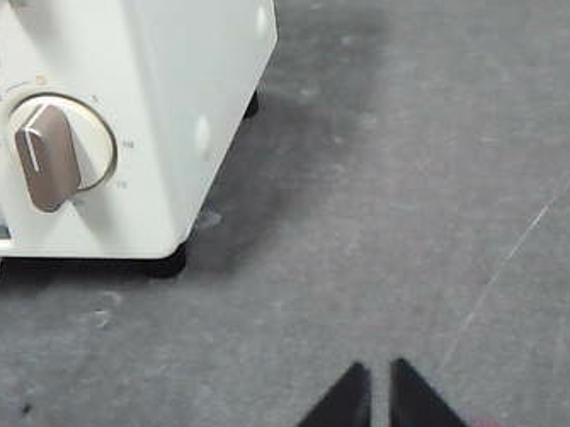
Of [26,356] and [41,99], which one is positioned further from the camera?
[26,356]

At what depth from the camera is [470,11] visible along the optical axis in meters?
0.551

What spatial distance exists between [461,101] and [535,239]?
0.447ft

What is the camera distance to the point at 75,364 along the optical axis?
0.970 ft

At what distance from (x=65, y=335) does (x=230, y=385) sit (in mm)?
73

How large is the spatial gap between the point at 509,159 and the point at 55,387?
23.4 centimetres

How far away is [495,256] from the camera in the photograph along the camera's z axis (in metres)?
0.320

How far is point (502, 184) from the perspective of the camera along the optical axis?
1.191 ft

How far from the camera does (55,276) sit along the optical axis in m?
0.340

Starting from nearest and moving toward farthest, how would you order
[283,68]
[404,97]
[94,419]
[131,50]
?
[131,50], [94,419], [404,97], [283,68]

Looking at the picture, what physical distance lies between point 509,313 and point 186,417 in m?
0.126

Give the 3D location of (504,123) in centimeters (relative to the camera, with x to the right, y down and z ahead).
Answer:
(12.1, -5.0, 41.2)

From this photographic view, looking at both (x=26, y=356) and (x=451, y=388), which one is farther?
(x=26, y=356)

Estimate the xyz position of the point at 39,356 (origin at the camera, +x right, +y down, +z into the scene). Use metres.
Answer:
(-0.090, 0.053, 0.301)

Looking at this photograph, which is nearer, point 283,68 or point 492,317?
point 492,317

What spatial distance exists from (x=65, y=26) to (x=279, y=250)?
0.135 meters

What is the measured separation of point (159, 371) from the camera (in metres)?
0.287

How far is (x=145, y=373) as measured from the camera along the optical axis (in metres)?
0.287

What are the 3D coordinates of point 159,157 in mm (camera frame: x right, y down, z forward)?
(-43, -20, 273)

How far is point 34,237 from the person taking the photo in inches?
11.85

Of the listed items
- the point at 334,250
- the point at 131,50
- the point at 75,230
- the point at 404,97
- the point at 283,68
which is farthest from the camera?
the point at 283,68

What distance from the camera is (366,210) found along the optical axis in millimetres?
357

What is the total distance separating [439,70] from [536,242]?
0.182 meters
